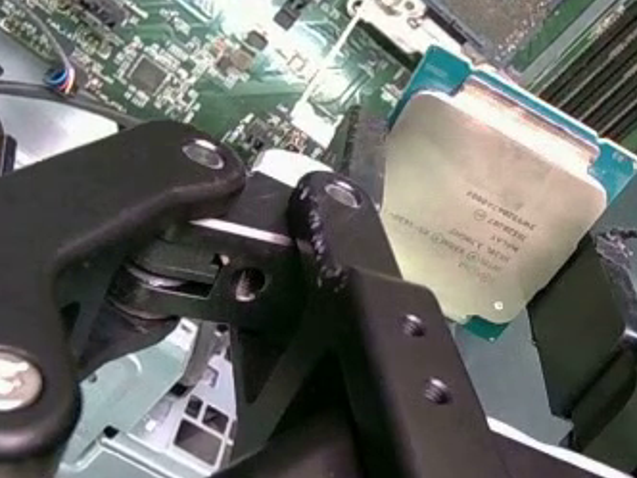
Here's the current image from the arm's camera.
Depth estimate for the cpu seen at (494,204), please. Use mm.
141
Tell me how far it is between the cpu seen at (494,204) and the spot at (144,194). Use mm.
71
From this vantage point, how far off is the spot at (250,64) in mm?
292
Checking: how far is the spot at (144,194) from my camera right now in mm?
94
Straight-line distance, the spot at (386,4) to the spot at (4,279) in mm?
216
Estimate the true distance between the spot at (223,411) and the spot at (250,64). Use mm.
146
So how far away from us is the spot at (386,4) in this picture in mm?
266
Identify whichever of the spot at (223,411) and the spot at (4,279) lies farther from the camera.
spot at (223,411)
